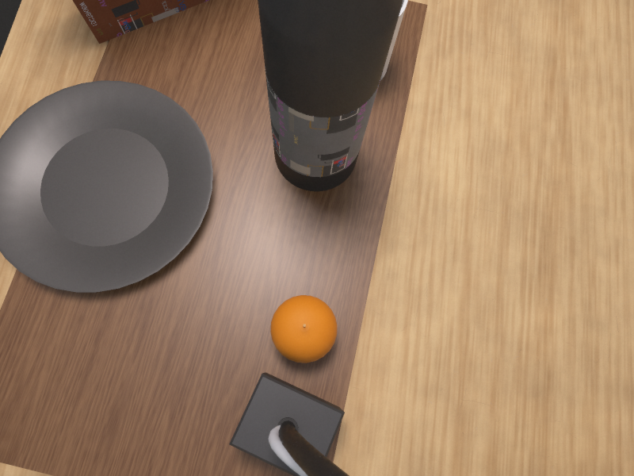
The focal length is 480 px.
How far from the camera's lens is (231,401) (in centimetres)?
44.4

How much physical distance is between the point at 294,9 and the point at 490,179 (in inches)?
12.80

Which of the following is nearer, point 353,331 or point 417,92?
point 353,331

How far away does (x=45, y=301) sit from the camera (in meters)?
0.460

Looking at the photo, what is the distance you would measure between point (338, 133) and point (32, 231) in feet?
1.035

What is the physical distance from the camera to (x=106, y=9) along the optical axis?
49.7 cm

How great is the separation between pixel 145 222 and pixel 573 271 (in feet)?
1.432

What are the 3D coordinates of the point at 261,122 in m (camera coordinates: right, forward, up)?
(-0.060, 0.517, 0.124)

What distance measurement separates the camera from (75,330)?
0.455 m

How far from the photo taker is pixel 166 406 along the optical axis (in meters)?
0.441

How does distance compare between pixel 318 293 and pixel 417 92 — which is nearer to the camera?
pixel 318 293

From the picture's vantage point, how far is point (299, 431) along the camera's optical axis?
38.8 cm

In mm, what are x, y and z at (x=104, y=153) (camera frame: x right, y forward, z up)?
(-220, 497, 87)

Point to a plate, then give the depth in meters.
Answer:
(101, 186), 0.488 meters

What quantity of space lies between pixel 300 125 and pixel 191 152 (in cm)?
16.8

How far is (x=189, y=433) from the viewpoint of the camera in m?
0.436

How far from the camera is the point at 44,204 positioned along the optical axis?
0.480m

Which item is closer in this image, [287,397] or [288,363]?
[287,397]
